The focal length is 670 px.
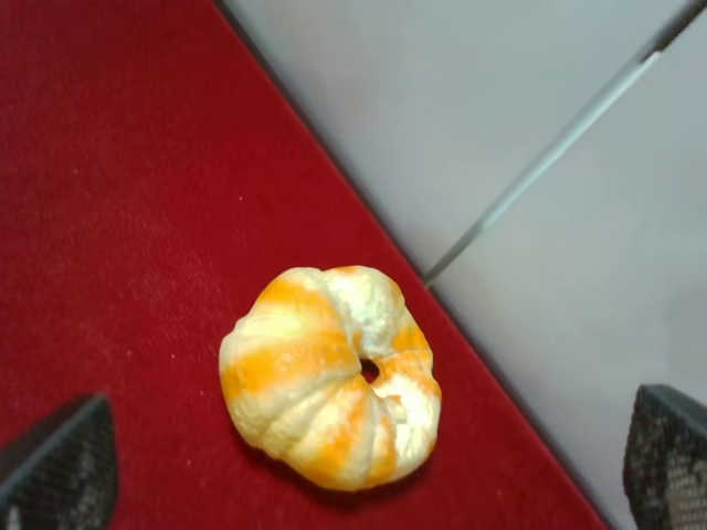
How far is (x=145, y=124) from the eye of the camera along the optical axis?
361 millimetres

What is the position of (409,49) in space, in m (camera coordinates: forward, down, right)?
(0.313, -0.100, 0.025)

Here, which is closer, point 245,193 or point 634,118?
point 634,118

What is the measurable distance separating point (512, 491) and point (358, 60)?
231 millimetres

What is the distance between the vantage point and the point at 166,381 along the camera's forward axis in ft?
1.027

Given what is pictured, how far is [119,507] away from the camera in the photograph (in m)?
0.288

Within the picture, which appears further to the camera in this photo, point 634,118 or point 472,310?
point 472,310

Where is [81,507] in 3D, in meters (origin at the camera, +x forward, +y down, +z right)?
(0.097, 0.034, -0.039)

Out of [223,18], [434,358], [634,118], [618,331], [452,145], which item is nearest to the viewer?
[634,118]

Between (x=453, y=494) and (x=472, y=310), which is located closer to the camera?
(x=453, y=494)

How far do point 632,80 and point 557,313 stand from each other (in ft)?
0.386

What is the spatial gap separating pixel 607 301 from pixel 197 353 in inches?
7.37

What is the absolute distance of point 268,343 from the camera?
11.33 inches

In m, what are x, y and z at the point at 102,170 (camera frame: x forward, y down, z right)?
(0.344, -0.049, -0.129)

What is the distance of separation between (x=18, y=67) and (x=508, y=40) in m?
0.251

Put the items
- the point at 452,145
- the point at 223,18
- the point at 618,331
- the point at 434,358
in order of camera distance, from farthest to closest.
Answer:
the point at 223,18 → the point at 434,358 → the point at 452,145 → the point at 618,331

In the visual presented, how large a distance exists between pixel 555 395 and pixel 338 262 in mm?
131

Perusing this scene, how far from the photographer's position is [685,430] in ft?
0.314

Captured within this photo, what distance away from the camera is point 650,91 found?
0.229 m

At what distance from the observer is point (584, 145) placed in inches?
10.21

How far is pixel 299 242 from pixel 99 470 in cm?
26.0

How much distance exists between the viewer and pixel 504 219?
31.3 cm

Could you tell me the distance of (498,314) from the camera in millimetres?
349
